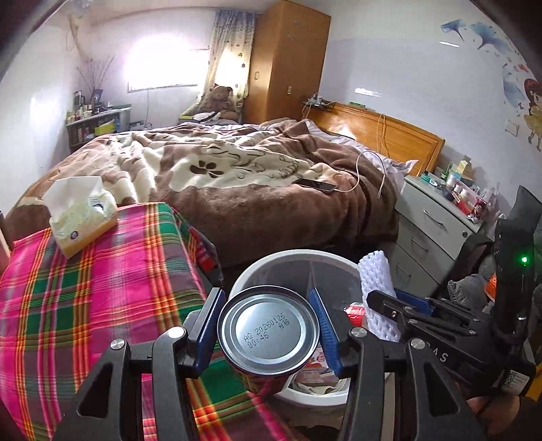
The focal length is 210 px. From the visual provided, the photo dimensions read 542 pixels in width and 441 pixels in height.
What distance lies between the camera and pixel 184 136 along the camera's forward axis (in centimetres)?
115.8

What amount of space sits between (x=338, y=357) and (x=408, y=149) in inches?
53.20

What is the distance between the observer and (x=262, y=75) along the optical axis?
5.483 ft

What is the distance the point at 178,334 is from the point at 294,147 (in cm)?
119.8

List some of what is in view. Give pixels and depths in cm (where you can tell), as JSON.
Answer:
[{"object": "bed", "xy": [257, 183], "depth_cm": 68.4}, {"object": "can", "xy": [268, 331], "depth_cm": 9.3}, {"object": "tissue box", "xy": [85, 221]}, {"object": "table", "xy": [102, 292], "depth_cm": 20.8}]

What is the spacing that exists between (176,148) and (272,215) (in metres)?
0.525

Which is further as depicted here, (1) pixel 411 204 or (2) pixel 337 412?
(1) pixel 411 204

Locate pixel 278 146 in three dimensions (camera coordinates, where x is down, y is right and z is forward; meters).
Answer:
(-0.481, 0.050, 1.014)

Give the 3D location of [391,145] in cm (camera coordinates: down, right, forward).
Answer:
(-59.9, 78.8, 108.6)

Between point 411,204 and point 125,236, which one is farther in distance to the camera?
point 411,204

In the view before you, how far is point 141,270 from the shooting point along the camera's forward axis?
0.252m

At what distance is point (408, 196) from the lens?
72.7 centimetres

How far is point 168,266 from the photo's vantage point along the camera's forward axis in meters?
0.270

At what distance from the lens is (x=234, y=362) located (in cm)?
8.2

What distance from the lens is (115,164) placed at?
69.8cm

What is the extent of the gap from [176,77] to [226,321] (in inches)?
109.21

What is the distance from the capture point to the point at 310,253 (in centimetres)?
33.6

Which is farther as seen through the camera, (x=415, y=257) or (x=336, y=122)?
(x=336, y=122)
